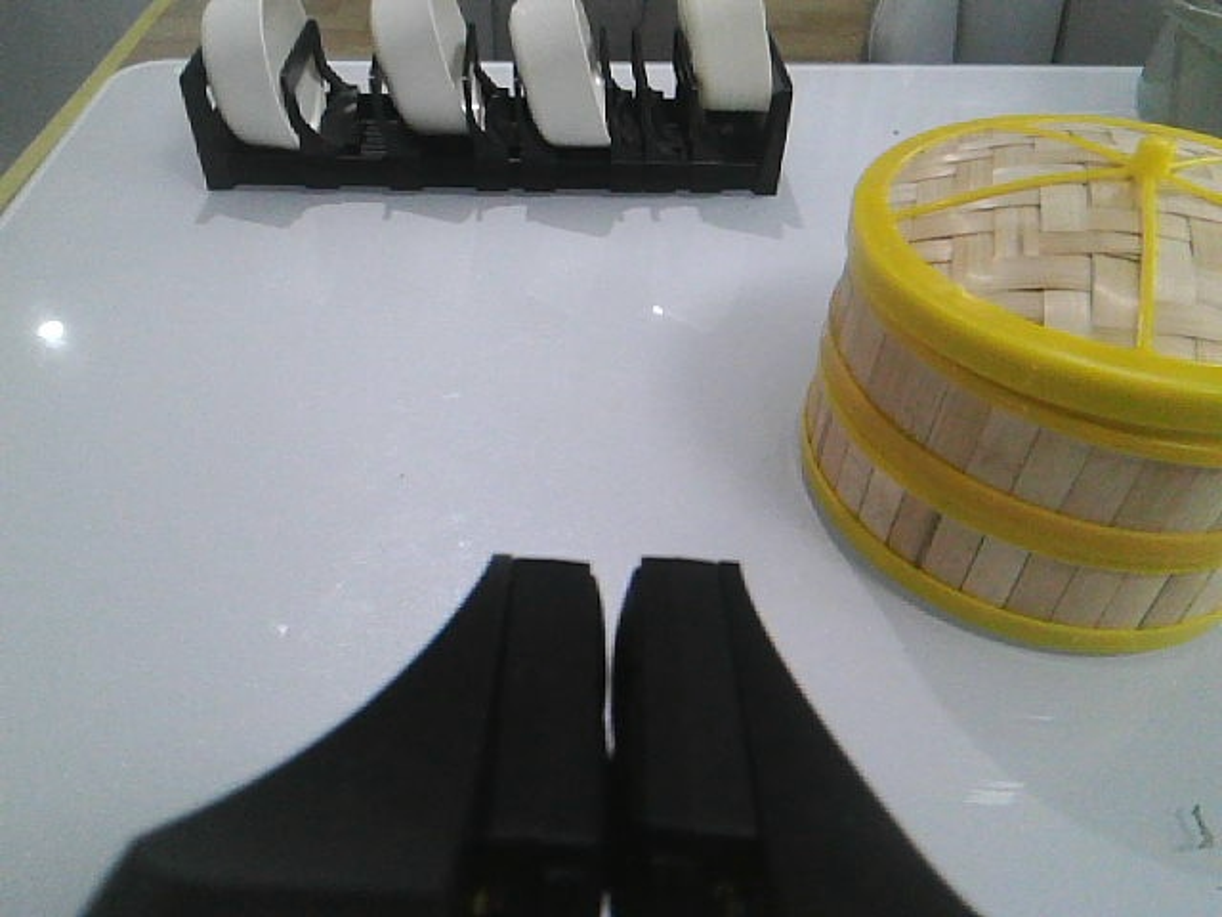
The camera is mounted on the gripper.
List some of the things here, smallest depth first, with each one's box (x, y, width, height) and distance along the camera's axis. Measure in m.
- bamboo steamer basket: [804, 117, 418, 536], 0.337 m
- white plate: [0, 63, 1222, 854], 0.473 m
- white plate: [200, 0, 127, 149], 0.602 m
- white plate: [508, 0, 103, 147], 0.612 m
- white plate: [369, 0, 99, 134], 0.614 m
- white plate: [678, 0, 95, 113], 0.628 m
- black dish rack: [179, 19, 613, 176], 0.685 m

